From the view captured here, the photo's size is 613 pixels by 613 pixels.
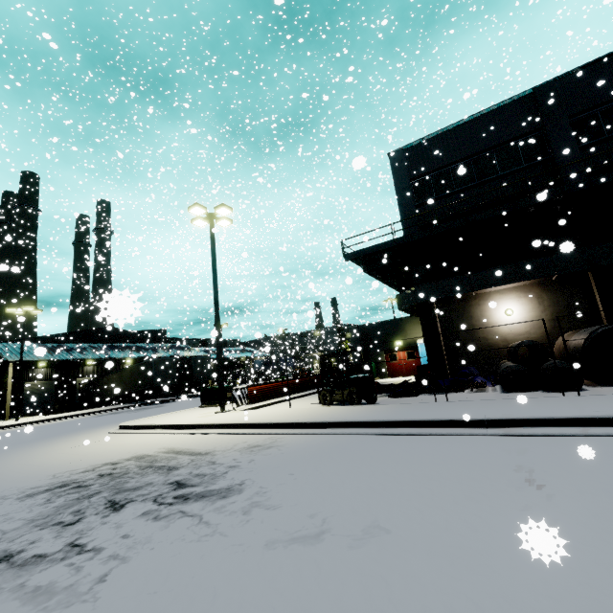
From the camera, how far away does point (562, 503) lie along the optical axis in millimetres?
3350

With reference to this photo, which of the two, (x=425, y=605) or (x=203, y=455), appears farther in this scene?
(x=203, y=455)

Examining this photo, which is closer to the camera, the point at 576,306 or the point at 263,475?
the point at 263,475

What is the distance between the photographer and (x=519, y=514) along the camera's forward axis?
3.23 m

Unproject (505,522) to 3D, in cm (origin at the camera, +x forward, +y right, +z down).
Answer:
(313, 203, 221)

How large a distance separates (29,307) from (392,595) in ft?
118

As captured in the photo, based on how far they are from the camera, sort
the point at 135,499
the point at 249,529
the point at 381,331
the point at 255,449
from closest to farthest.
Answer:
the point at 249,529, the point at 135,499, the point at 255,449, the point at 381,331

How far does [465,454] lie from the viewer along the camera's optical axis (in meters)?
5.31

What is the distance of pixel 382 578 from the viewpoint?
99.7 inches

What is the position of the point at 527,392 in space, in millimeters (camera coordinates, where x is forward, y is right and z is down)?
(10570, 7614, 2956)

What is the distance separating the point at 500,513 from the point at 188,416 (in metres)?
13.6

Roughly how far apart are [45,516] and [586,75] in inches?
1029

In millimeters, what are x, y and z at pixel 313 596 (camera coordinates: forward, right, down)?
(2428, 57, 2295)

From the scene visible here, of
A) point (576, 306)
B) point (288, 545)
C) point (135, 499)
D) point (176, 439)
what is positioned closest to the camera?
point (288, 545)

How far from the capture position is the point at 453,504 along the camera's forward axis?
3613mm

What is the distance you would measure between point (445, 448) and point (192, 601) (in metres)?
4.82

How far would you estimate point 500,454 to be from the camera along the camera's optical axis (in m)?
5.12

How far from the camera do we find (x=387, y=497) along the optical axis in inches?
158

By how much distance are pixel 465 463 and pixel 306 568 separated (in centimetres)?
332

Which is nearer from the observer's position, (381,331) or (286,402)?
(286,402)

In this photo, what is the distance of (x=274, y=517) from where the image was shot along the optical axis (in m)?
3.83

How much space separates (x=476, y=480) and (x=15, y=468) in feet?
37.5

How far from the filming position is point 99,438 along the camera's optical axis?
40.8 feet
